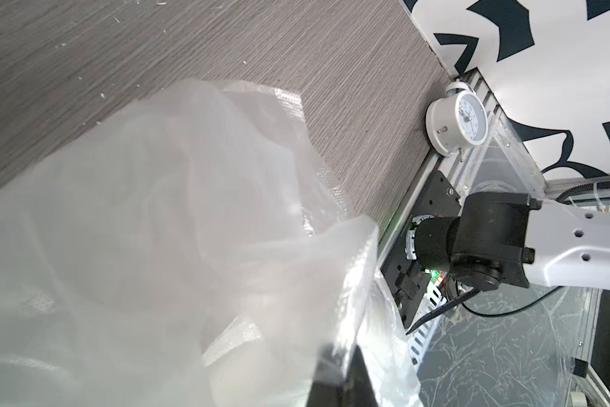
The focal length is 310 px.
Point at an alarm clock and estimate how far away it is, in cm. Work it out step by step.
Position in the image: (458, 122)
Edges: (429, 139), (483, 107)
Span in the image = sqrt((483 - 429)**2 + (139 - 107)**2) = 63 px
Real span ~ 9.1 cm
Depth = focal length * real span / span in the image = 310 * 9.1 / 63 = 44.8 cm
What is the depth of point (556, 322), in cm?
59.2
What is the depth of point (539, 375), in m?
0.538
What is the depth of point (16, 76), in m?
0.215
